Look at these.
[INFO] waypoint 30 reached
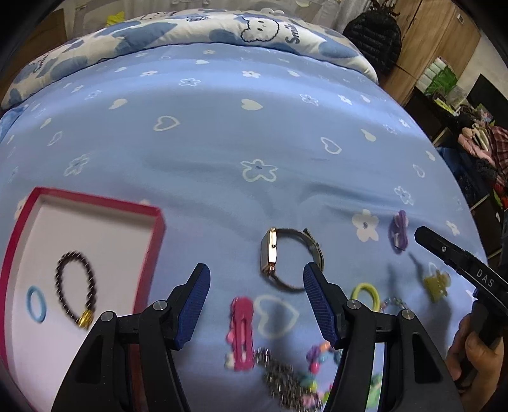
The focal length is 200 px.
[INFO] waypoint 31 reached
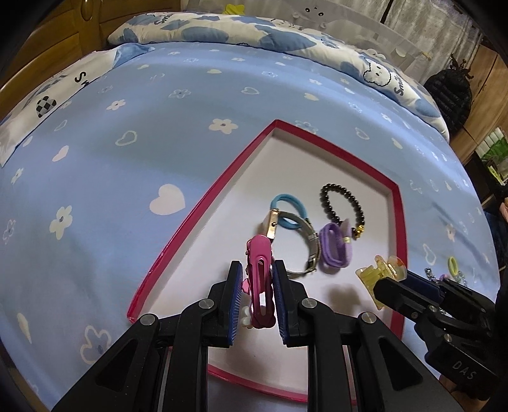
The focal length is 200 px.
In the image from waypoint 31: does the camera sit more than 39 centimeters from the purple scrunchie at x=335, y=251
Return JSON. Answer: {"result": false}
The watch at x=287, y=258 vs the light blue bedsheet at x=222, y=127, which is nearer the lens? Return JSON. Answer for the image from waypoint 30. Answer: {"result": "watch"}
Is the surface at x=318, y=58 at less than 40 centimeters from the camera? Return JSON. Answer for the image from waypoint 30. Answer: {"result": false}
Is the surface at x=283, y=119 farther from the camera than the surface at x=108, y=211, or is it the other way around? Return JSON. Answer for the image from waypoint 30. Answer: {"result": "surface at x=283, y=119"}
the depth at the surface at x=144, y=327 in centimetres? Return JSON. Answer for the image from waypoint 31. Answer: {"result_cm": 6.0}
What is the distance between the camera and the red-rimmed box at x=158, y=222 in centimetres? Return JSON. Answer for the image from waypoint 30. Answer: {"result_cm": 14.3}
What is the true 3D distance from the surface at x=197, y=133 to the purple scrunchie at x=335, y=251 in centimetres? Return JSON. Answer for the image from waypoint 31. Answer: {"result_cm": 23.1}
